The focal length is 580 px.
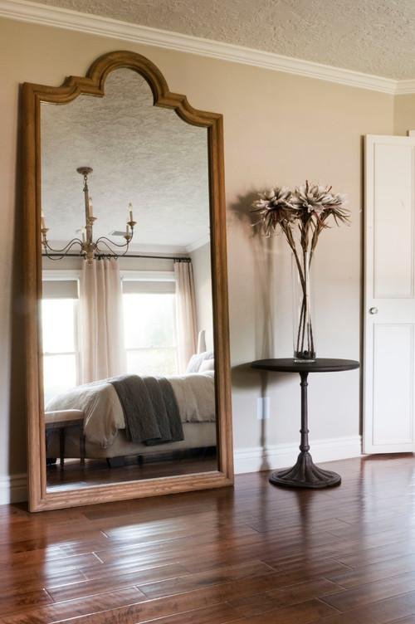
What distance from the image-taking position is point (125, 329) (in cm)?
308

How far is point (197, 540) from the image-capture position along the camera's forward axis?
2322mm

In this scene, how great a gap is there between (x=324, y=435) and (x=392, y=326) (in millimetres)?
848

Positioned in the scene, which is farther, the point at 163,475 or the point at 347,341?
the point at 347,341

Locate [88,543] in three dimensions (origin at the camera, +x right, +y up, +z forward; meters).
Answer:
(-0.48, -0.93, 2.32)

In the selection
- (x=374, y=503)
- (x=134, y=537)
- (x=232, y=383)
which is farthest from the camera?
(x=232, y=383)

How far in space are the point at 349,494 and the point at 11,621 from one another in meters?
1.82

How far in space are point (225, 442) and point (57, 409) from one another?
94 cm

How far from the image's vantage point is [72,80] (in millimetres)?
2953

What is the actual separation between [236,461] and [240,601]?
159 cm

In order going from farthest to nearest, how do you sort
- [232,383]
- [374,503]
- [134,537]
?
[232,383]
[374,503]
[134,537]

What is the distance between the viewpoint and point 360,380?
379cm

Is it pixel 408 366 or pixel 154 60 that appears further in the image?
pixel 408 366

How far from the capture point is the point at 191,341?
10.5 ft

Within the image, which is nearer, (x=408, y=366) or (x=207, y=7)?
(x=207, y=7)

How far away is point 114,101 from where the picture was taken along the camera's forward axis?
3.06m

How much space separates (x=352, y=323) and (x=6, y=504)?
232 centimetres

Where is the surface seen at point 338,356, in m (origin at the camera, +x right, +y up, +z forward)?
(0.84, -0.29, 3.73)

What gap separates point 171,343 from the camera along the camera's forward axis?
10.4 ft

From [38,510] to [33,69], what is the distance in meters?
2.19

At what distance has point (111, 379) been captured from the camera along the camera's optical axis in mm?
2998

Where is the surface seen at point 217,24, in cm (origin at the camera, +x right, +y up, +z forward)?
(6, 155, 312)

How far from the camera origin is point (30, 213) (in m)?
2.85
